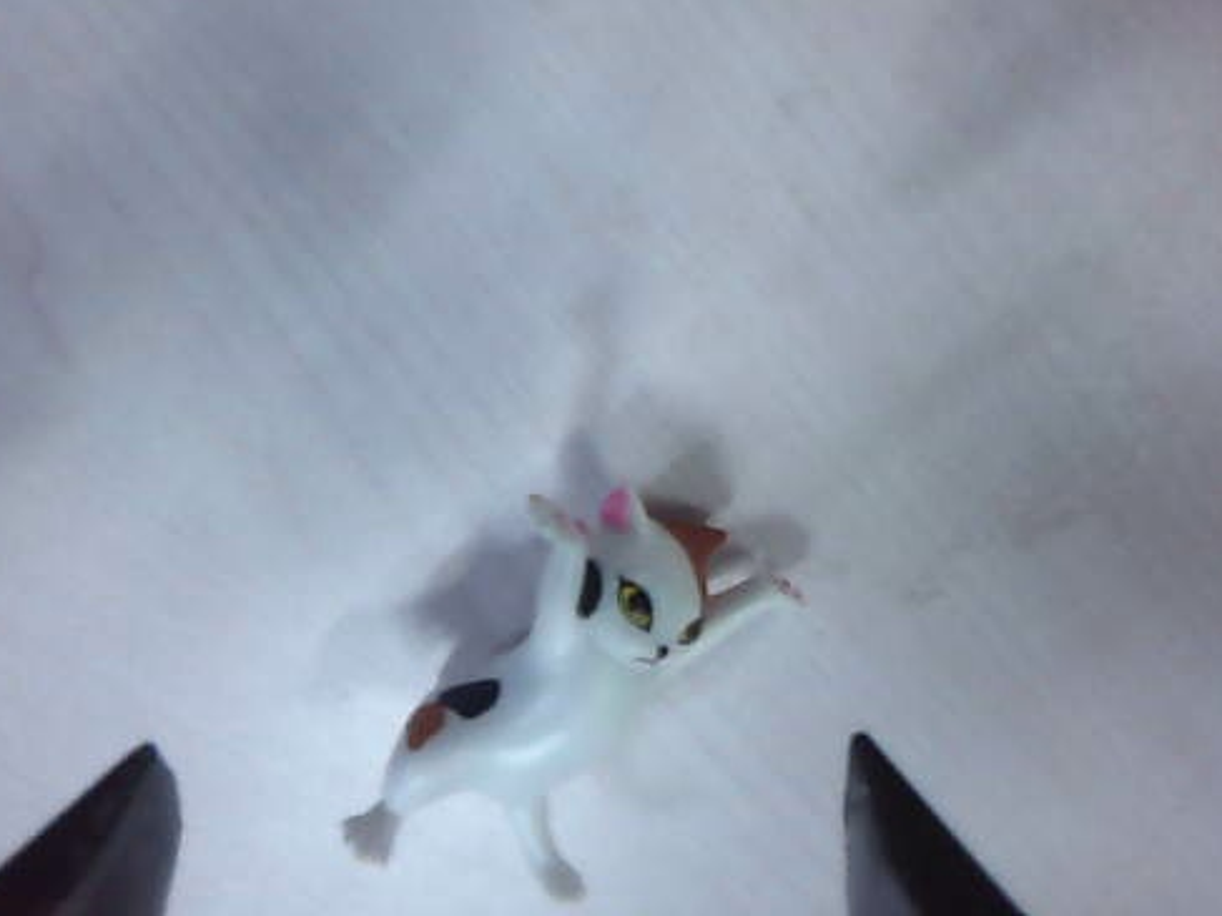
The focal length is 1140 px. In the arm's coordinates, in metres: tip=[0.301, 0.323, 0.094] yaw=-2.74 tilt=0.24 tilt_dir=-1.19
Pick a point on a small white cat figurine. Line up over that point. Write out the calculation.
Small white cat figurine: at (628, 613)
Spot straight below the gripper: (562, 460)
Gap right in the picture ≈ 0.008 m
Gap up in the picture ≈ -0.011 m
Picture right, in the arm's axes = (cos(yaw), sin(yaw)) = (cos(-2.74), sin(-2.74)) = (-0.920, -0.391)
Picture up, in the arm's axes = (-sin(yaw), cos(yaw)) = (0.391, -0.920)
Move = gap right × picture right + gap up × picture up = 0.008 × (-0.920, -0.391) + (-0.011) × (0.391, -0.920) = (-0.012, 0.007) m
Target = tip + move = (0.301, 0.323) + (-0.012, 0.007) = (0.289, 0.330) m
Length of the move = √((-0.012)² + 0.007²) = 0.014 m
Lined up before the move (within 0.02 m)? 0.014 < 0.02, so yes
